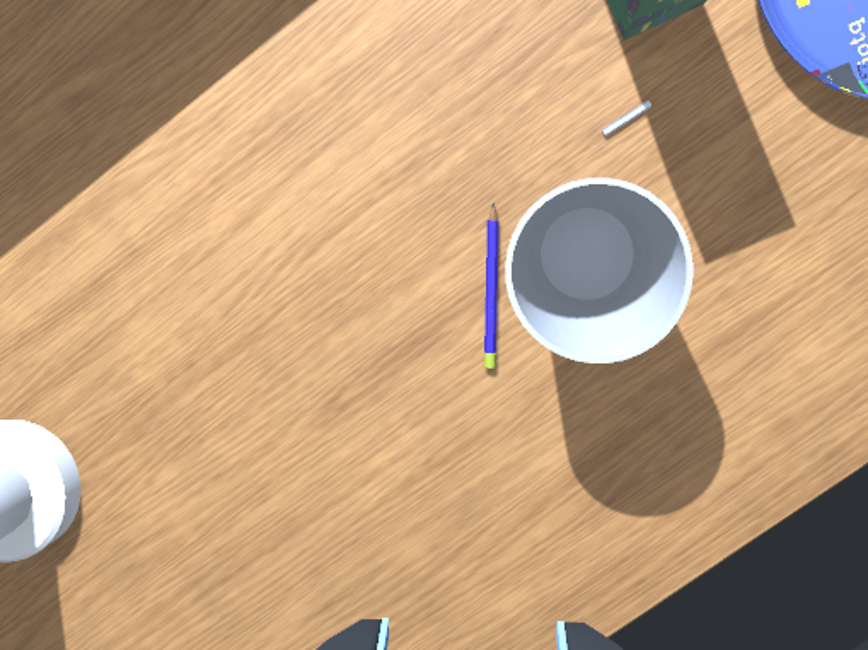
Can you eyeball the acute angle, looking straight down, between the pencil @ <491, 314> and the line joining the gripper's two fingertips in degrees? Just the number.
90
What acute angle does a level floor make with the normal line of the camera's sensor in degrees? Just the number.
77
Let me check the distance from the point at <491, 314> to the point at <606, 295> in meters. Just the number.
0.071
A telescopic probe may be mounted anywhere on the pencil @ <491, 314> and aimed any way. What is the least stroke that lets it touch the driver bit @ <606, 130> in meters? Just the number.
0.079
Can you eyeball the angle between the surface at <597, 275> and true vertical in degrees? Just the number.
90
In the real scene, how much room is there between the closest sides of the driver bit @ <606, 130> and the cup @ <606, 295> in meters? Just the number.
0.041
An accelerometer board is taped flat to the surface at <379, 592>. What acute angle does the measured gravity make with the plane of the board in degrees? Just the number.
90
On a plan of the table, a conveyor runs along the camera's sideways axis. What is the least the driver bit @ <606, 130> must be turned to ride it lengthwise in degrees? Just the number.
33
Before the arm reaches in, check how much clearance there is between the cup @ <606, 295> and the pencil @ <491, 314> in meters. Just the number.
0.023
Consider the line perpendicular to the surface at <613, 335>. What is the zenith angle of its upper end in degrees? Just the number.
83
